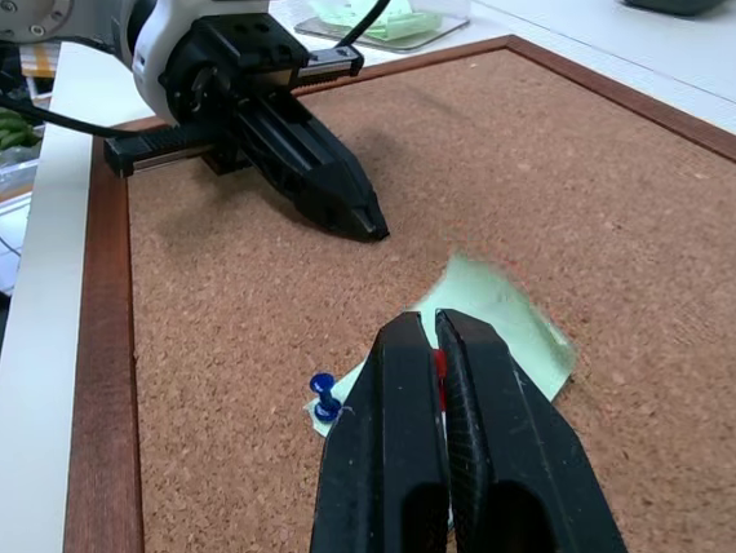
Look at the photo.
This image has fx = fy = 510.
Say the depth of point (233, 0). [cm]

I'd say 21.1 cm.

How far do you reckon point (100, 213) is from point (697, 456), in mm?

Just about 249 mm.

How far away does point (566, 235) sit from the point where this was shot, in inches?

Roughly 7.6 in.

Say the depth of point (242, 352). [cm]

I'd estimate 16.6 cm.

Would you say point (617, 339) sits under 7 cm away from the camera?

No.

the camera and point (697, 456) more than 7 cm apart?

Yes.

